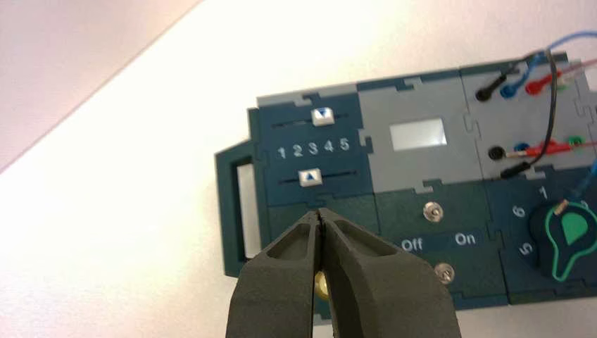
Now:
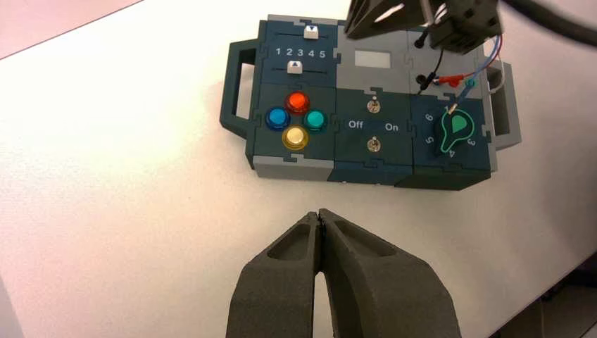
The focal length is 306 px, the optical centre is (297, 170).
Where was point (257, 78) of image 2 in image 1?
[261, 200]
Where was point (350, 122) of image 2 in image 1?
[404, 243]
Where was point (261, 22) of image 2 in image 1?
[250, 111]
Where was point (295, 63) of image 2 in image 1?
[309, 175]
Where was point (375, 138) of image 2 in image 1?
[446, 264]
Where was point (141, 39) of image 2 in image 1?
[113, 140]
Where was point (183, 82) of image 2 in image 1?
[173, 187]
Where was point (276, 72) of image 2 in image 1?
[285, 186]
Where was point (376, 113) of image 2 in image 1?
[438, 222]
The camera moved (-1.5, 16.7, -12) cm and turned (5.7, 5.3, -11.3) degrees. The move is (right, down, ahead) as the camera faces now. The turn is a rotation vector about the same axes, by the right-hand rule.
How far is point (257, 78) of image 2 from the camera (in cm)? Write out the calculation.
In image 1: (261, 200)
Lens distortion: small
With the camera's turn undone = (261, 200) rotated by (-5.7, -5.3, 11.3) degrees = (223, 221)
Parallax in y = 221 - 78 = 143 px
Pixels from centre = 221 - 170 = 51 px
Depth = (focal length * move down - pixels from centre * move ahead) / parallax = (306 * 16.7 - 51 * (-12)) / 143 = (5110.2 - (-612)) / 143 = 5722.2 / 143 = 40.0 cm
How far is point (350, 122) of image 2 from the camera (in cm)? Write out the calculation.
In image 1: (404, 243)
Lens distortion: small
With the camera's turn undone = (404, 243) rotated by (-5.7, -5.3, 11.3) degrees = (357, 291)
Parallax in y = 291 - 122 = 169 px
Pixels from centre = 291 - 170 = 121 px
Depth = (focal length * move down - pixels from centre * move ahead) / parallax = (306 * 16.7 - 121 * (-12)) / 169 = (5110.2 - (-1452)) / 169 = 6562.2 / 169 = 38.8 cm
